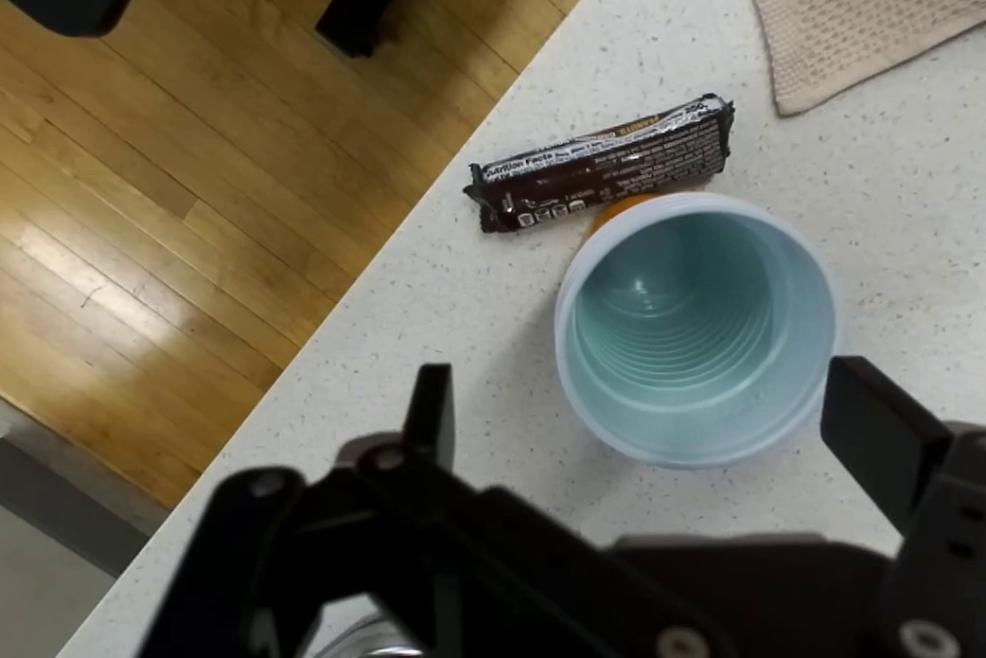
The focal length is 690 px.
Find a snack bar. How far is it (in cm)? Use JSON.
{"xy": [603, 165], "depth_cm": 31.9}
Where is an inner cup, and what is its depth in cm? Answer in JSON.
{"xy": [693, 331], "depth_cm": 32.4}
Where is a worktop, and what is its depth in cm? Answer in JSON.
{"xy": [958, 203], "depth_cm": 34.5}
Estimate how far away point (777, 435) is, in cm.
25.0
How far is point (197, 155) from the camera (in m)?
1.148
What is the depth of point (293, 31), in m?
1.079
